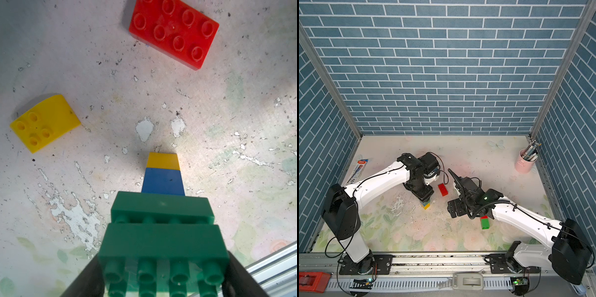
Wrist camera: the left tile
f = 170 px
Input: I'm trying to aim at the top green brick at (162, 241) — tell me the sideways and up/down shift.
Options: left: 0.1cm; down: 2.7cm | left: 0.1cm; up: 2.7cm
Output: left: 0.1cm; up: 2.7cm
